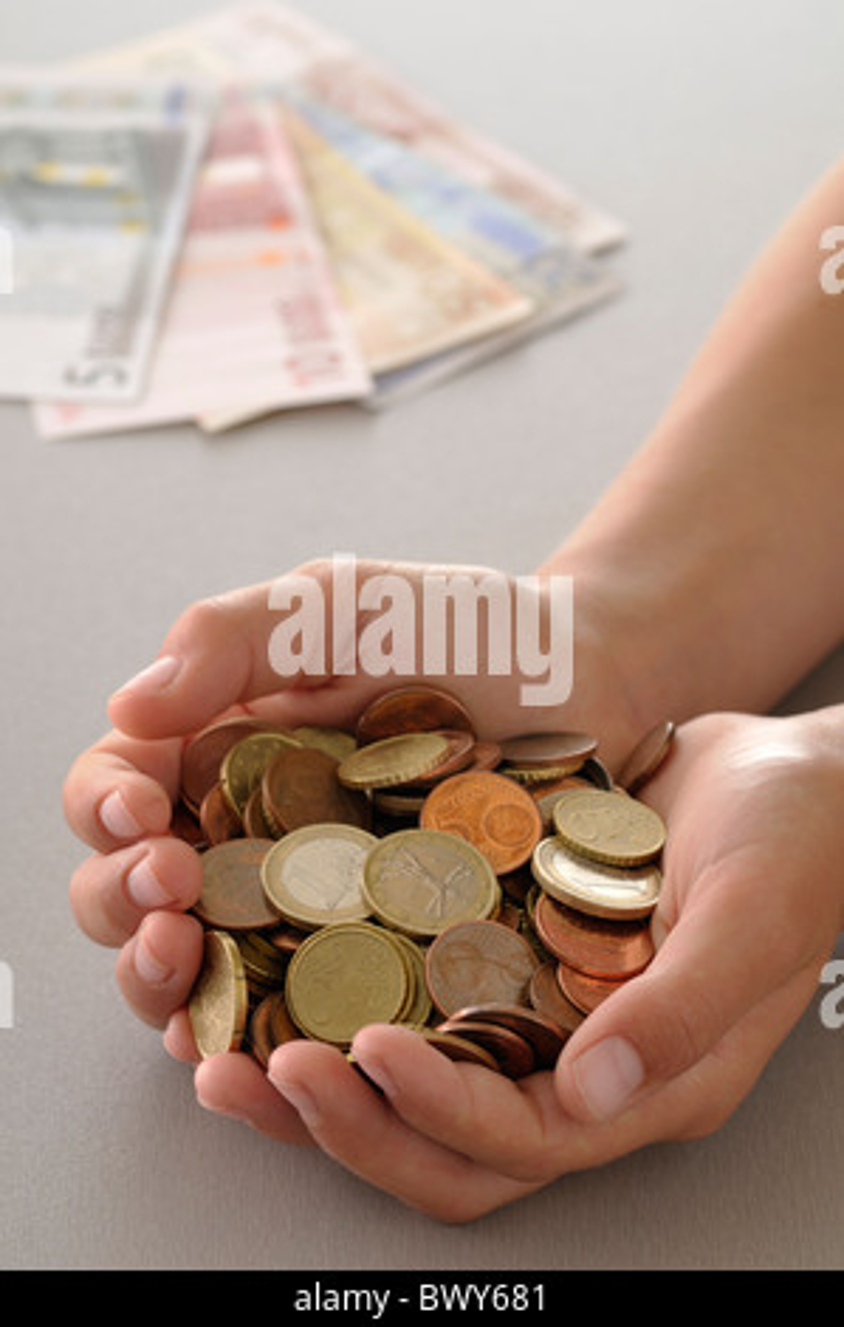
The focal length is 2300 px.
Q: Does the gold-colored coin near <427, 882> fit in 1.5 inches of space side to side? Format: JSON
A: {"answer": true}
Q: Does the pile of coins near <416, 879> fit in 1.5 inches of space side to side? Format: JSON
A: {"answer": false}
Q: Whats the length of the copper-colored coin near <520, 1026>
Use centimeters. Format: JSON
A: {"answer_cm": 1.8}
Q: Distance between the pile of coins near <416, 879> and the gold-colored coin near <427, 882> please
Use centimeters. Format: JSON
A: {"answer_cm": 0.2}
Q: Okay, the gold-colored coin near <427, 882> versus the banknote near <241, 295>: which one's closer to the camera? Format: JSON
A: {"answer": "gold-colored coin"}
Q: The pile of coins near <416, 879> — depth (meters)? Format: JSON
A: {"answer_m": 0.413}
